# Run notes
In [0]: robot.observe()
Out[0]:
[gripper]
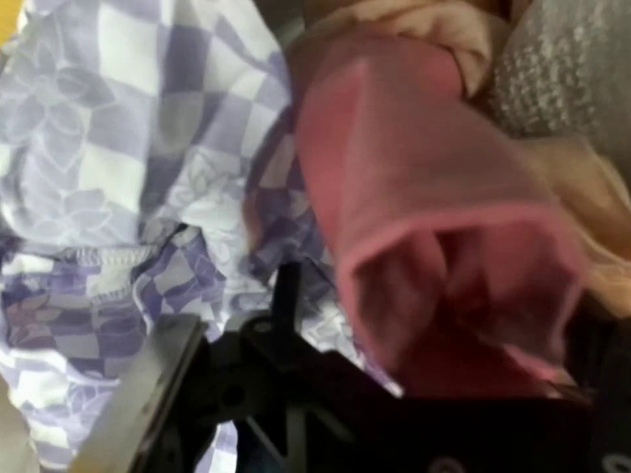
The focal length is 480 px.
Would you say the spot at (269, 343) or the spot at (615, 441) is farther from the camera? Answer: The spot at (269, 343).
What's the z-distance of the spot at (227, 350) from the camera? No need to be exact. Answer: 12 cm.
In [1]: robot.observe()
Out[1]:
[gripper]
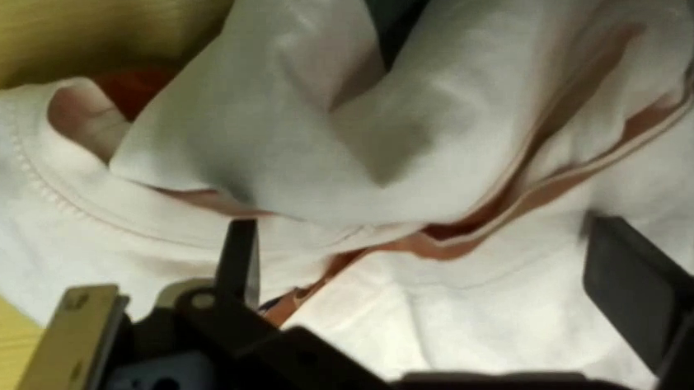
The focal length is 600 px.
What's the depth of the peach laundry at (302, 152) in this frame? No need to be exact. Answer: 15 cm.
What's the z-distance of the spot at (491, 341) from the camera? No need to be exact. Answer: 20 cm.
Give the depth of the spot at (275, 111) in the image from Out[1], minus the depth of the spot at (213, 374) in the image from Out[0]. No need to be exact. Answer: 4 cm.
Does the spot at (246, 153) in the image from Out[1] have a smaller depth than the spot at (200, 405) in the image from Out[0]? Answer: No.
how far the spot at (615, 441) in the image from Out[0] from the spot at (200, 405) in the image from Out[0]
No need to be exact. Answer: 8 cm.
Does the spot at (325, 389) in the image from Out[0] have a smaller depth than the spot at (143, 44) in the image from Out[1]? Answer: Yes.
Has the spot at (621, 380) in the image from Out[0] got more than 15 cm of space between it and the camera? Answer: No.
